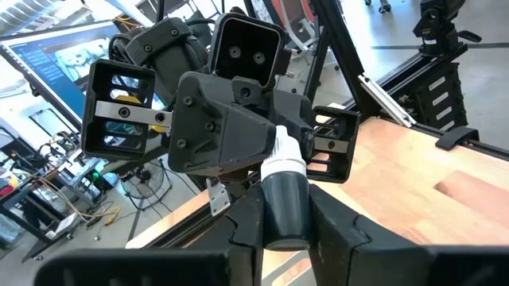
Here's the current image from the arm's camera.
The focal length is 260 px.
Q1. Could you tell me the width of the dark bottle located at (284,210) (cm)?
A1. ~1.6 centimeters.

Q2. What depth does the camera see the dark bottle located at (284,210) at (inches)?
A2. ~3.4 inches.

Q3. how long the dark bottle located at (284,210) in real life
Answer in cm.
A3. ~5.1 centimeters.

